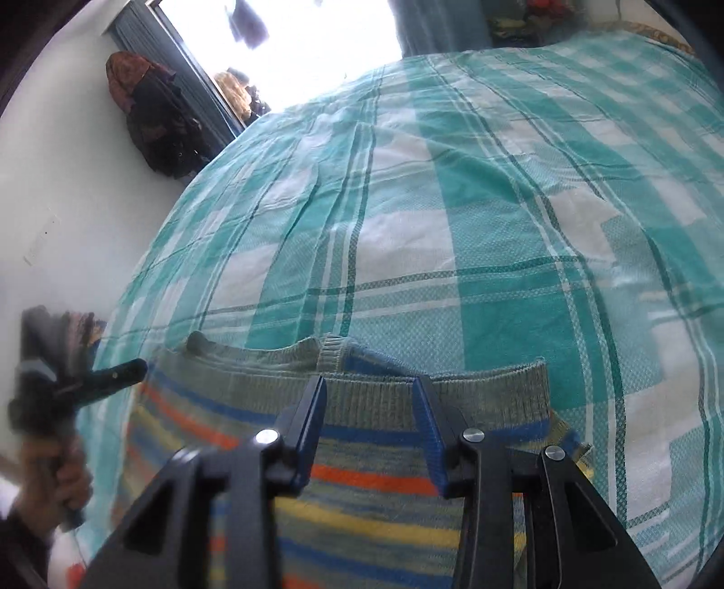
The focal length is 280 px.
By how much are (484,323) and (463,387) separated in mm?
45

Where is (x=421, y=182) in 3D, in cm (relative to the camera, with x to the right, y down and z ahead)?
(5.7, -13.1, 25.6)

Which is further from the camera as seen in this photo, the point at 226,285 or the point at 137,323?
the point at 137,323

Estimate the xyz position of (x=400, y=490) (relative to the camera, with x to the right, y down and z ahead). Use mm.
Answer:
(18, 92, 123)

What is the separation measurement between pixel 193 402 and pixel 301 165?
0.378 metres

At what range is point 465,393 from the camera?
0.132 m

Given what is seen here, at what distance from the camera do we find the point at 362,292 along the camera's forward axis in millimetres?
202

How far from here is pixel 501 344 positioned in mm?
146

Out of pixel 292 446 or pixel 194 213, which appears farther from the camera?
pixel 194 213

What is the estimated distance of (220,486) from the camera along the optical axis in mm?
63

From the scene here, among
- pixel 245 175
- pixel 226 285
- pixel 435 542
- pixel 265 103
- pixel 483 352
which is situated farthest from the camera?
pixel 265 103

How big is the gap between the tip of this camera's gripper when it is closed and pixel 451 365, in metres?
0.053

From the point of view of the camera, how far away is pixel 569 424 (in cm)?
10.8

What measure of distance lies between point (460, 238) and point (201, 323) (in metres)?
0.265

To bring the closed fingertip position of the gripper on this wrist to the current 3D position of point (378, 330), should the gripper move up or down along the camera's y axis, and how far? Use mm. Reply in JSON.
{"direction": "up", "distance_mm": 25}

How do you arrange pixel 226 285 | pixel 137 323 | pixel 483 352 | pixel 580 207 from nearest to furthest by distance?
pixel 483 352 → pixel 580 207 → pixel 226 285 → pixel 137 323

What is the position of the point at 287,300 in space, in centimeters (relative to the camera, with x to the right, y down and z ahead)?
(-6.6, -1.0, 22.9)

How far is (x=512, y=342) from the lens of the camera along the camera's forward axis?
0.144 meters

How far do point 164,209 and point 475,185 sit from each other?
2328mm

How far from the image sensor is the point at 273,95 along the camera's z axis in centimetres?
202.6

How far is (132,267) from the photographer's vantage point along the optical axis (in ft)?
4.717

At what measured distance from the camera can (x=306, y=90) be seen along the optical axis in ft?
6.400

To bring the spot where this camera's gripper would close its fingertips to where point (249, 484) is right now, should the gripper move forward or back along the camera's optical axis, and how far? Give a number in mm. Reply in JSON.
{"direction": "back", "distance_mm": 72}

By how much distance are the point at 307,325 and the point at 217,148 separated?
7.560 ft

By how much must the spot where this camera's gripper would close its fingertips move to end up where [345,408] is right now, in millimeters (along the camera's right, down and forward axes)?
(-12, 18, 23)

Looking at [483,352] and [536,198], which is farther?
[536,198]

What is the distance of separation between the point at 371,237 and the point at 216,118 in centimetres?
242.4
